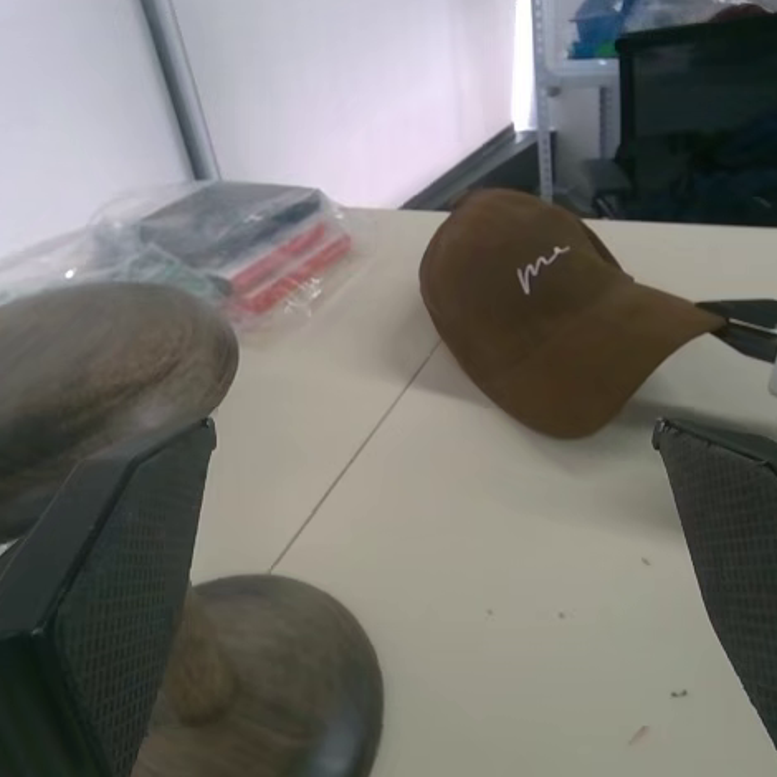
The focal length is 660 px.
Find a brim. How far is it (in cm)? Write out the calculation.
Position in the image: (599, 354)
Edge pixels: (515, 417), (686, 301)
Apparent size = sqrt((686 - 515)^2 + (417 - 301)^2) = 207 px
Real size ≈ 12.6 cm
Distance from the camera = focal length * real size / apparent size = 660 * 12.6 / 207 = 40.2 cm
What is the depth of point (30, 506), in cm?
14.6
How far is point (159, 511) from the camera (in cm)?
7.9
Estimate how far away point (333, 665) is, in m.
0.298
